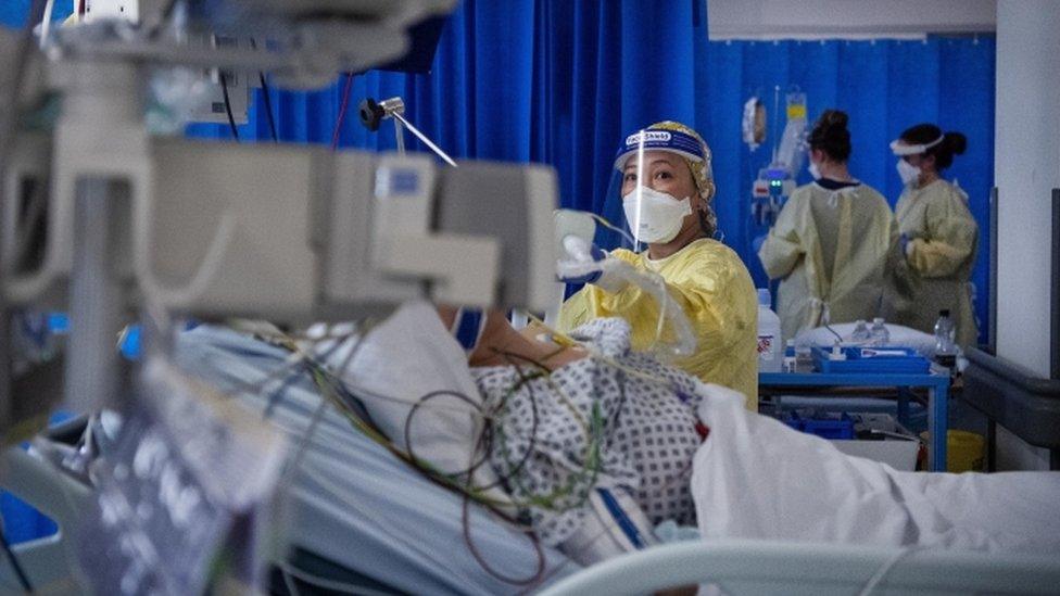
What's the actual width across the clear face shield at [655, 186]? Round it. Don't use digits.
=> Twenty-four centimetres
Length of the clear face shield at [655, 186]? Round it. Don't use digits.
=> Thirty-four centimetres
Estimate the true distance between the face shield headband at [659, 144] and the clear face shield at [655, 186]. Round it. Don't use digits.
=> Eleven centimetres
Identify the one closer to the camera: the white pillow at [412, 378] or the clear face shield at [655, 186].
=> The white pillow
